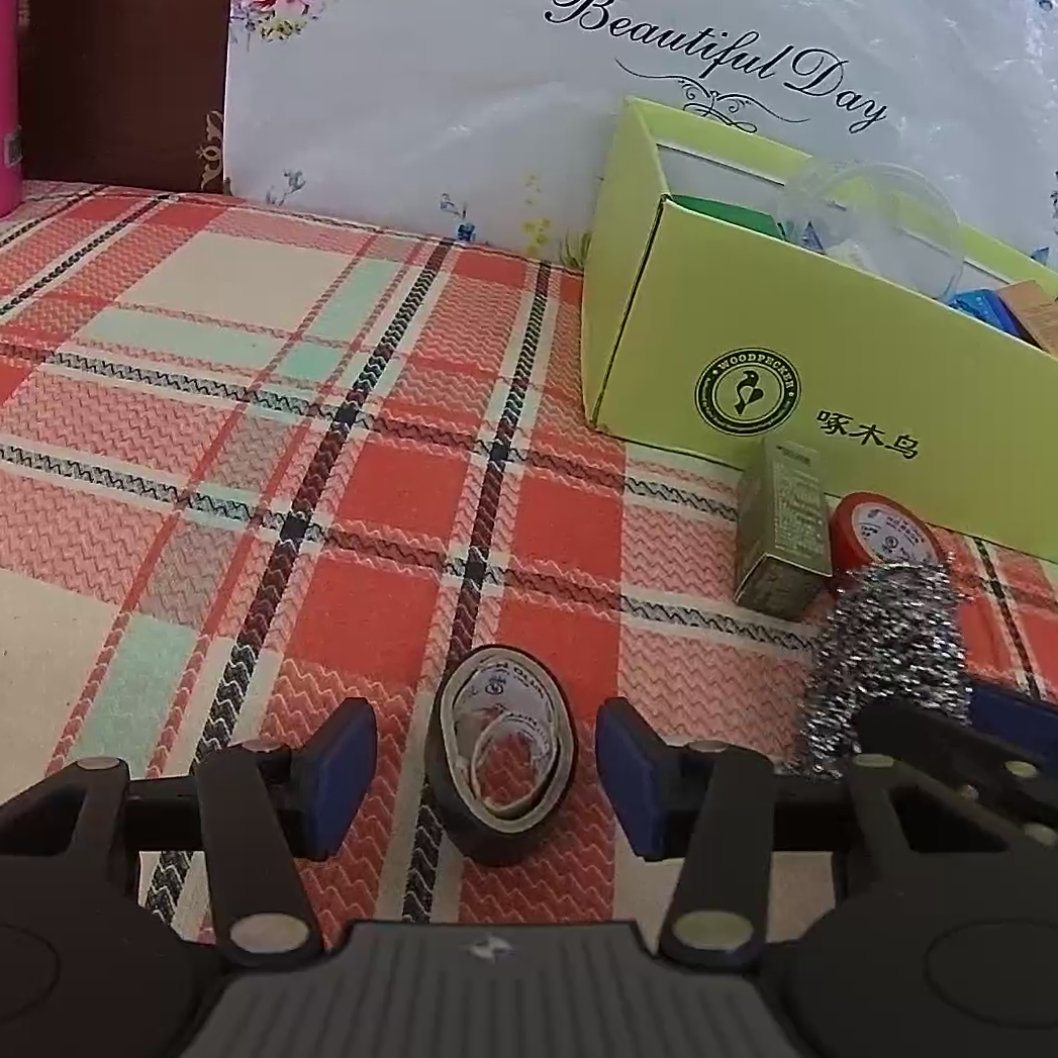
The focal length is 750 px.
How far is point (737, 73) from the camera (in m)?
0.297
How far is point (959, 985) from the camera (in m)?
0.046
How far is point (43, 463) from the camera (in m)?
0.196
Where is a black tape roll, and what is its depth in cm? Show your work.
Location: (496, 693)
Edge pixels: (489, 865), (511, 648)
Size in pixels = sqrt((511 - 489)^2 + (865 - 648)^2) = 218 px
Actual size: about 4.7 cm
Depth = focal length * actual size / size in pixels = 750 * 4.7 / 218 = 16.2 cm
